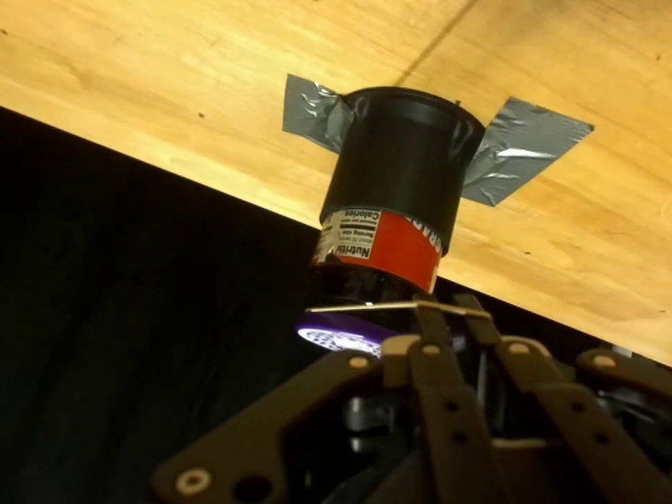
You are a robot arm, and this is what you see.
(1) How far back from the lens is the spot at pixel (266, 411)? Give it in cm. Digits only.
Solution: 10.2
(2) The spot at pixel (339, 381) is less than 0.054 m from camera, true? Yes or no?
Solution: No.
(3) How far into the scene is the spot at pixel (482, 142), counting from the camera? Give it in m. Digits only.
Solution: 0.305
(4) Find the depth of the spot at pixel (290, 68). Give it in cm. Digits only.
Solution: 29.3
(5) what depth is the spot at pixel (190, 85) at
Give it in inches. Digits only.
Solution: 13.4
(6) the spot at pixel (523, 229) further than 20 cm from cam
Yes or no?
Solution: Yes.
